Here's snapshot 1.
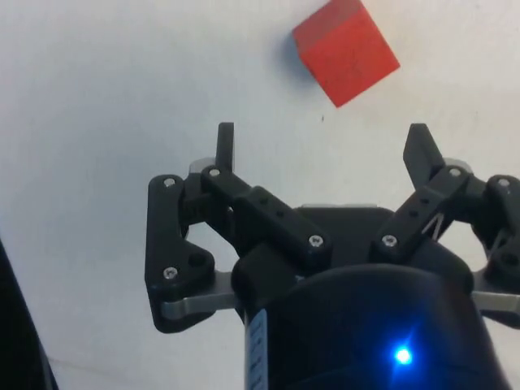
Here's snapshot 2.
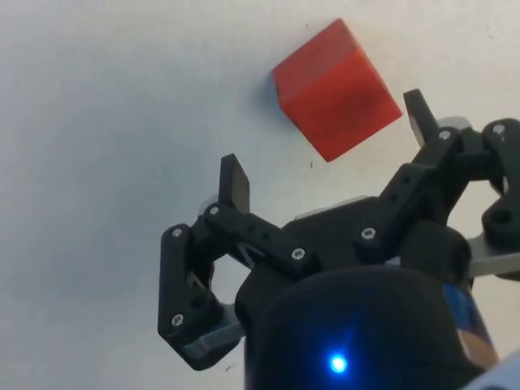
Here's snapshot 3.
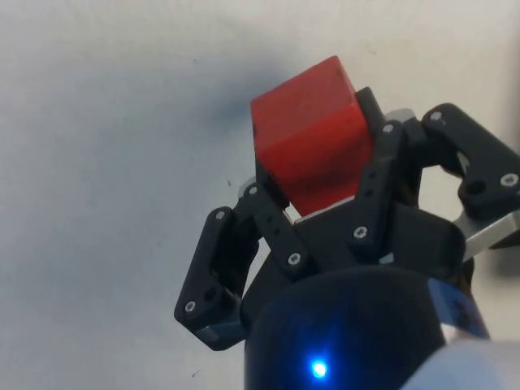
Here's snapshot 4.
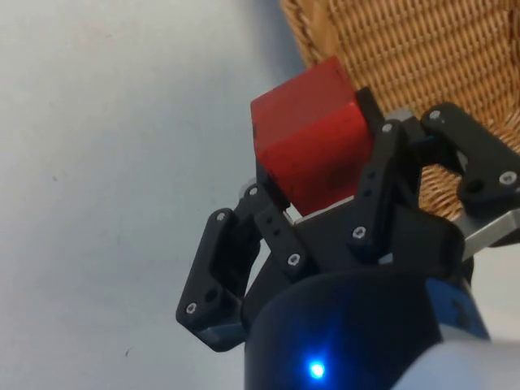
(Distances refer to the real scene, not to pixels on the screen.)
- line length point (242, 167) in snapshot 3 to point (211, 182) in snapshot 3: 2.6cm.
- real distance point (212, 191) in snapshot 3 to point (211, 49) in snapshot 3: 11.0cm.
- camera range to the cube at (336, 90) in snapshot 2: 25.5cm.
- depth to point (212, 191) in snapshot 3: 37.2cm.
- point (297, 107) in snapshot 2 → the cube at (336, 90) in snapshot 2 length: 2.2cm.
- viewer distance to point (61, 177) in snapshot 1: 43.6cm.
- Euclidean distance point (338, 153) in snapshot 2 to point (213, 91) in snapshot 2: 8.9cm.
